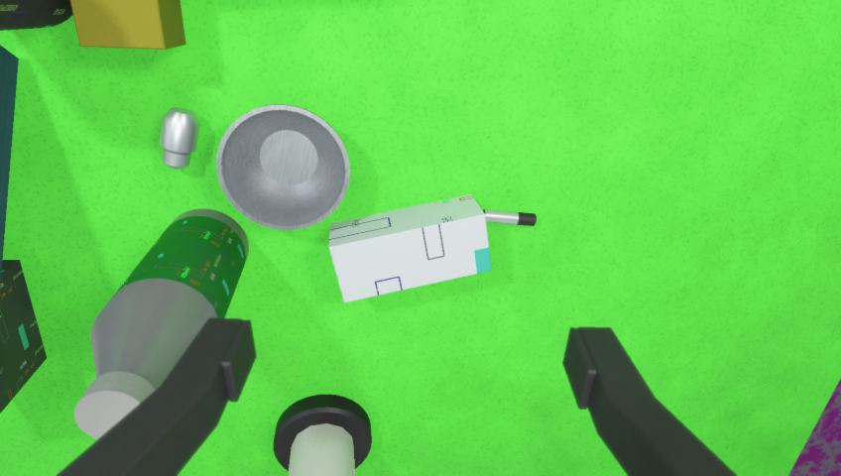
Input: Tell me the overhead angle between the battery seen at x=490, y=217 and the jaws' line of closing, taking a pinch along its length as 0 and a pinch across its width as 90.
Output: About 7 degrees
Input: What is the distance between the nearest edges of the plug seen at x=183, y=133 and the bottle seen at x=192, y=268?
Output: About 35 millimetres
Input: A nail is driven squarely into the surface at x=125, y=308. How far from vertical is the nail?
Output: About 64 degrees
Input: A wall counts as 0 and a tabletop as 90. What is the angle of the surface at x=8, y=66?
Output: About 0 degrees
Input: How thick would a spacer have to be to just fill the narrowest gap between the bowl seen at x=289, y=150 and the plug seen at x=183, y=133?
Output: About 22 millimetres
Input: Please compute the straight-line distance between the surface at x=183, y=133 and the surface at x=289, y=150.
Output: About 69 millimetres
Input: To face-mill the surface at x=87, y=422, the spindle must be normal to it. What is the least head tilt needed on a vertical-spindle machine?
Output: About 0 degrees
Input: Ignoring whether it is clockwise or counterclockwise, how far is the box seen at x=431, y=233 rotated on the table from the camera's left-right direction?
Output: About 9 degrees
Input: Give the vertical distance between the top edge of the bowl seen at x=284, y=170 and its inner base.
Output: About 32 millimetres
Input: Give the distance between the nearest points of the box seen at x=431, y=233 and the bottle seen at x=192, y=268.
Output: About 65 millimetres
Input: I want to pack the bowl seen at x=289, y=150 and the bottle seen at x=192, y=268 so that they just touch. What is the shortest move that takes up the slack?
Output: About 22 millimetres
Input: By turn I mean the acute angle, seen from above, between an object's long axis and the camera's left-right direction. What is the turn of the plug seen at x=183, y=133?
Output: About 72 degrees
